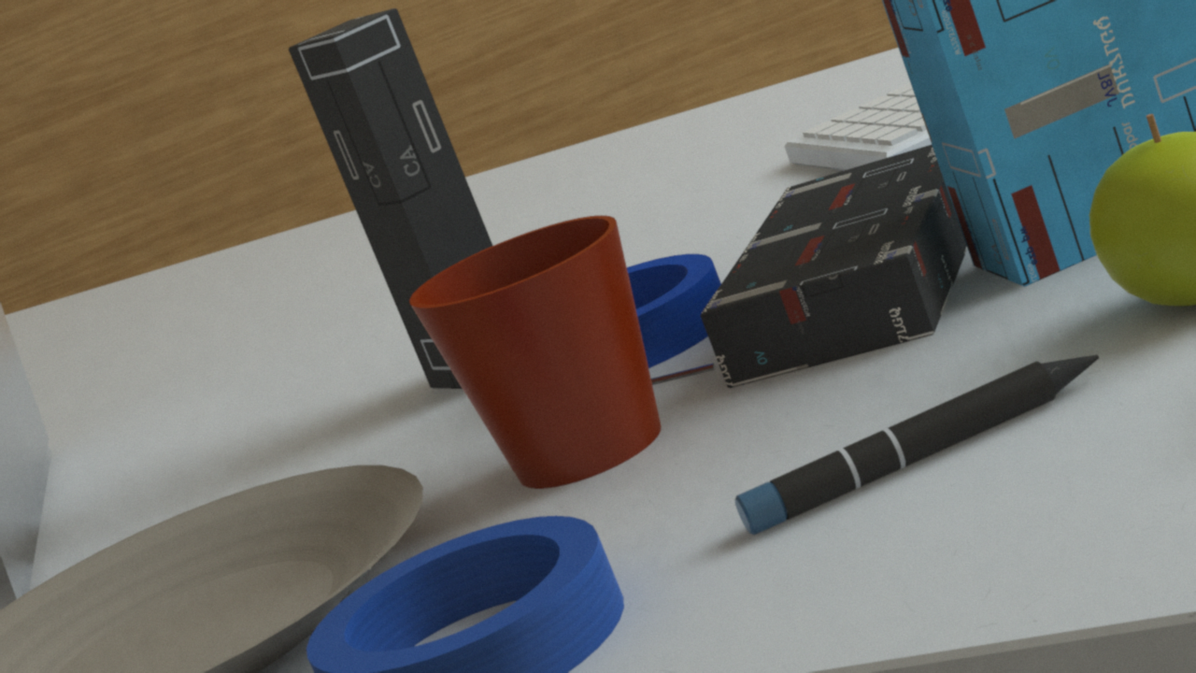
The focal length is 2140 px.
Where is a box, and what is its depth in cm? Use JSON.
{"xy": [393, 161], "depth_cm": 99.6}
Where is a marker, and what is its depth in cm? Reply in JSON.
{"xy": [905, 442], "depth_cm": 71.5}
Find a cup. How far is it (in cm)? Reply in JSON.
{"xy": [548, 350], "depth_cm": 81.4}
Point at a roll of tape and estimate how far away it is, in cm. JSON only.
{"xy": [474, 587], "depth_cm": 74.1}
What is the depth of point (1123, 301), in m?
0.798
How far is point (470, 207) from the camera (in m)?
1.020
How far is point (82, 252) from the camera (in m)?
3.687
